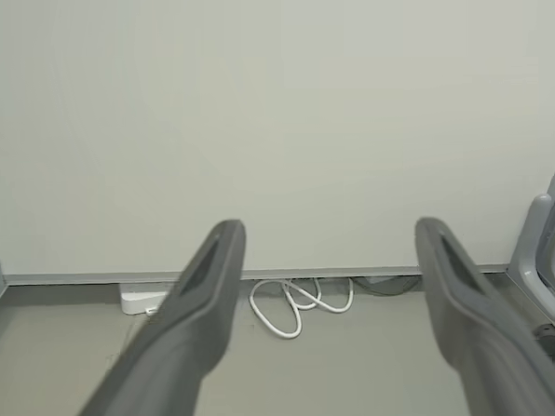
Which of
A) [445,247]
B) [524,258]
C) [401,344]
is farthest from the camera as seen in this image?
[524,258]

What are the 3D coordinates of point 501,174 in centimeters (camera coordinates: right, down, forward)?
(40.2, -6.0, 76.9)

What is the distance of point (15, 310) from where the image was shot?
0.835 metres

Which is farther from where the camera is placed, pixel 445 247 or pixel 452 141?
pixel 452 141

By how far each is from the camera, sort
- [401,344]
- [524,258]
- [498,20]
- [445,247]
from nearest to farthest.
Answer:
[445,247] < [498,20] < [401,344] < [524,258]

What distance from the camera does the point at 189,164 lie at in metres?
0.717

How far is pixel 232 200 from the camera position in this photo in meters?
0.753

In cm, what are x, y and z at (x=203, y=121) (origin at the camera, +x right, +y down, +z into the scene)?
(-10.5, -12.7, 68.4)

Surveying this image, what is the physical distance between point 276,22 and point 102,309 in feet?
1.872

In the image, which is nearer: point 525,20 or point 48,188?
point 525,20

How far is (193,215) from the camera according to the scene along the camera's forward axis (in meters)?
0.762

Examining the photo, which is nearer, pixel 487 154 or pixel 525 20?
pixel 525 20

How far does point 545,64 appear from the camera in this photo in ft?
2.206

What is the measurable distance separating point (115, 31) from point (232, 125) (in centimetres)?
19.4

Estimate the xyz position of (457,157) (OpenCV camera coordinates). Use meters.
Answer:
(0.309, -0.087, 0.744)

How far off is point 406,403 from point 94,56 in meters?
0.670

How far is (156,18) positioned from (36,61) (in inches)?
6.58

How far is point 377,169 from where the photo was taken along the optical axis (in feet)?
2.441

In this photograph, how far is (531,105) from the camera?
706 millimetres

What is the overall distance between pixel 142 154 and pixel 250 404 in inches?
15.81

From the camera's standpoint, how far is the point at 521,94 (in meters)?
0.694

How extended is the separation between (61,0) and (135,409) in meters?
0.651

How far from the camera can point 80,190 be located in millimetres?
726
